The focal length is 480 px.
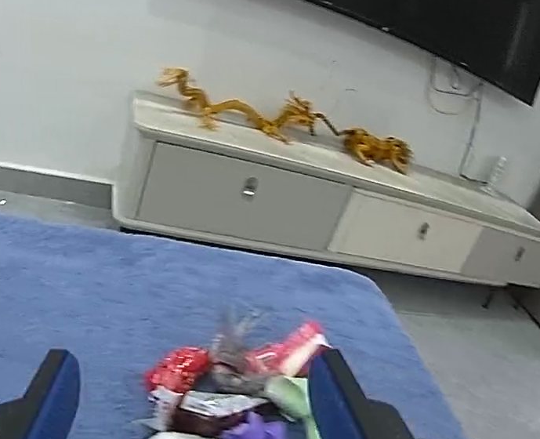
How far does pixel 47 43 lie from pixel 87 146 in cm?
35.0

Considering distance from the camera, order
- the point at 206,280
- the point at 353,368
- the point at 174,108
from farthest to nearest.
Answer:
1. the point at 174,108
2. the point at 206,280
3. the point at 353,368

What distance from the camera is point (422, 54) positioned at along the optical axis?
157.7 cm

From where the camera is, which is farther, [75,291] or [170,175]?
[170,175]

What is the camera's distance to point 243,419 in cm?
33.5

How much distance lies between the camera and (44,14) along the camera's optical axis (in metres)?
1.174

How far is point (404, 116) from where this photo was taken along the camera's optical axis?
168.3 centimetres

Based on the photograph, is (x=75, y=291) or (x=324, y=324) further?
(x=324, y=324)

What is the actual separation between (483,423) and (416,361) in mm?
954

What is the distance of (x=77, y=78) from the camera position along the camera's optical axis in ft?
4.252

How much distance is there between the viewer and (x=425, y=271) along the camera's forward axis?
5.540 feet

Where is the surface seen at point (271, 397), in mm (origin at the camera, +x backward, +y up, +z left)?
(-355, -137, -4)

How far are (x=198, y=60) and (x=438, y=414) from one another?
1.205 metres

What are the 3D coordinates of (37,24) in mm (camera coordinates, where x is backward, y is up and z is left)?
(-1181, 569, 646)

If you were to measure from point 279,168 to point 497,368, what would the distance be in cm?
106.3

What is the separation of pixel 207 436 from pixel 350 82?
4.646ft

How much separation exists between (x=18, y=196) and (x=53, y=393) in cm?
149.9

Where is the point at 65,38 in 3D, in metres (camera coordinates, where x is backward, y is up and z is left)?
(-1.228, 0.529, 0.572)

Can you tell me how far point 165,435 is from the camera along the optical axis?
0.994ft

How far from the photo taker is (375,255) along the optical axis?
5.176 ft

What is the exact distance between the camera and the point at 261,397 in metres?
0.362

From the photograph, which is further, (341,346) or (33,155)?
(33,155)

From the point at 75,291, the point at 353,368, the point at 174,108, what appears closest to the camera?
the point at 75,291
